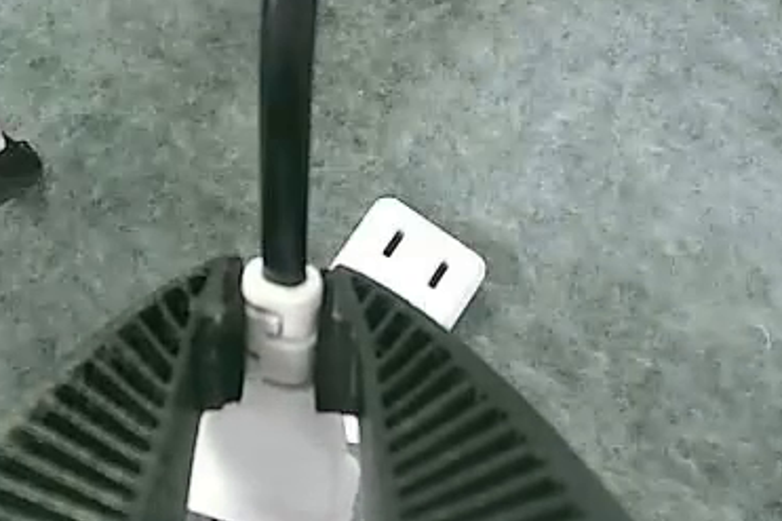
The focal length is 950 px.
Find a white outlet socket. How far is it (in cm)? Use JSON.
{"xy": [412, 260], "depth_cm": 21.0}
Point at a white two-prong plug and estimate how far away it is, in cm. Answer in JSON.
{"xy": [272, 460], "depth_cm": 12.4}
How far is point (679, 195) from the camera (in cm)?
23.3
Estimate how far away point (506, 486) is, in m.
0.088
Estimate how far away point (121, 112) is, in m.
0.240
